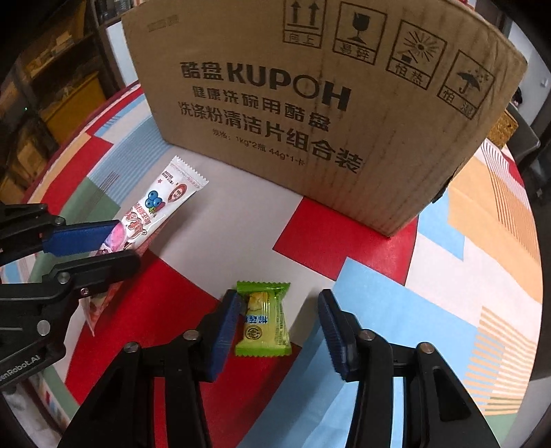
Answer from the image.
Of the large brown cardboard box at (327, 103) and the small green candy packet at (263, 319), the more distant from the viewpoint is the small green candy packet.
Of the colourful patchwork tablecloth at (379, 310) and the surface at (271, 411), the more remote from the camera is the colourful patchwork tablecloth at (379, 310).
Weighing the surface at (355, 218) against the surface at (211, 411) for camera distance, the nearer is the surface at (211, 411).
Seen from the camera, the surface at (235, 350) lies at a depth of 11 cm.
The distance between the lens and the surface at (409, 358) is 6 cm.
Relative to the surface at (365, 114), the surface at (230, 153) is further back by 8 cm.
